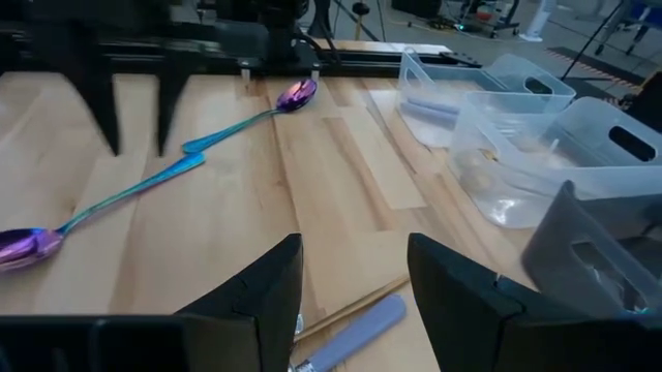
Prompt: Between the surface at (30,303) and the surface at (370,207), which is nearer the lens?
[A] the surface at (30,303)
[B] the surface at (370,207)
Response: [A] the surface at (30,303)

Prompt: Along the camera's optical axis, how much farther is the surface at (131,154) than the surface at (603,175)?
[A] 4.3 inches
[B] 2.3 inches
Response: [B] 2.3 inches

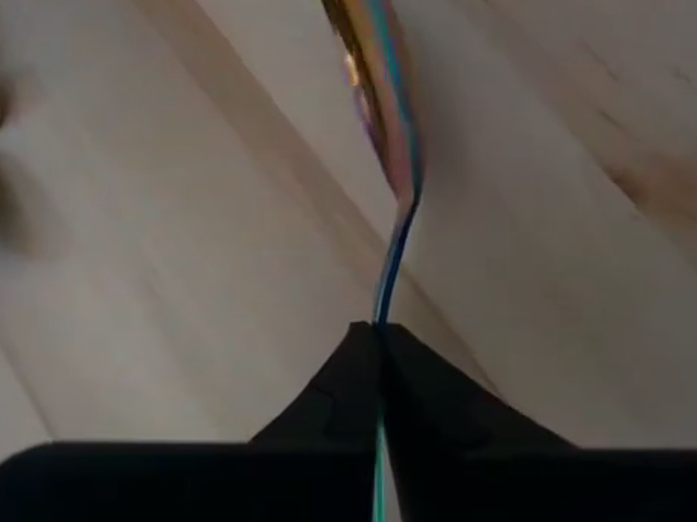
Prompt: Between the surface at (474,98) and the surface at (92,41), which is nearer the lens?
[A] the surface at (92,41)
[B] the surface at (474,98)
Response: [B] the surface at (474,98)

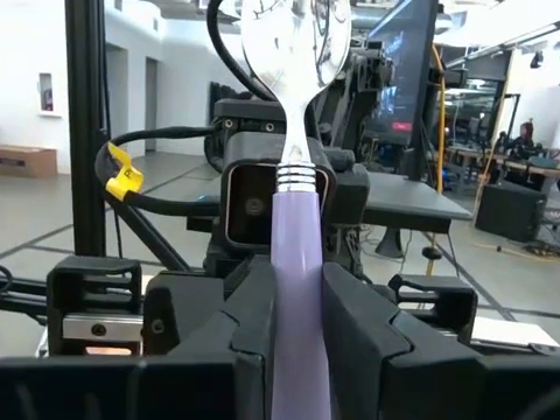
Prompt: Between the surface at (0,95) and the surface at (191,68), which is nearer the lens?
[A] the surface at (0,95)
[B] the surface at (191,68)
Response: [A] the surface at (0,95)

